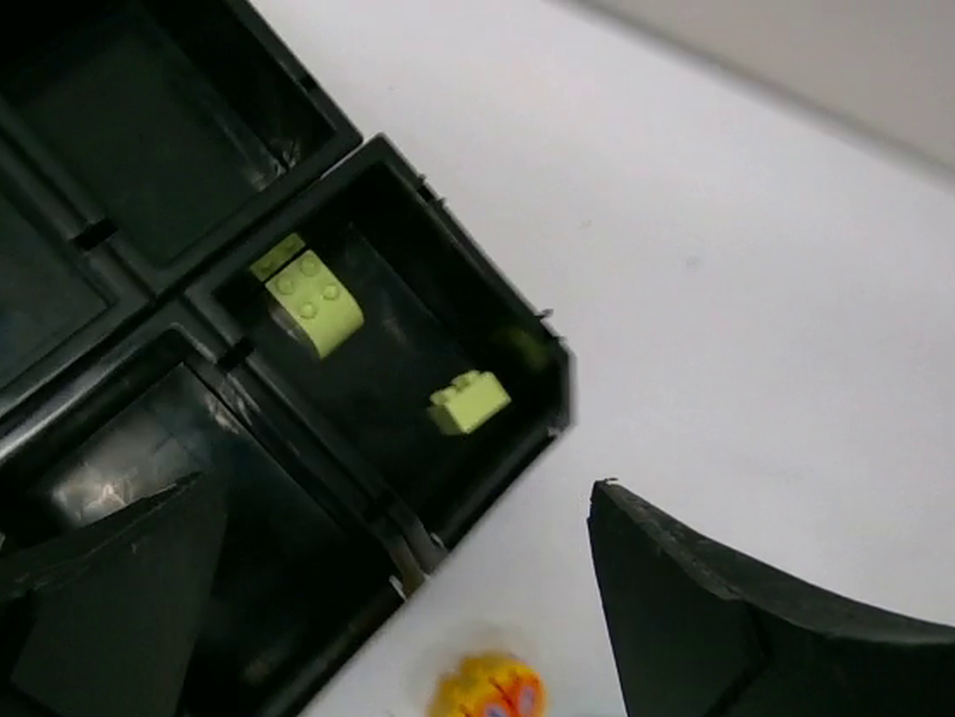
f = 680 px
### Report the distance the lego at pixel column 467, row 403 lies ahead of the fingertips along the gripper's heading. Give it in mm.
Roughly 152 millimetres.

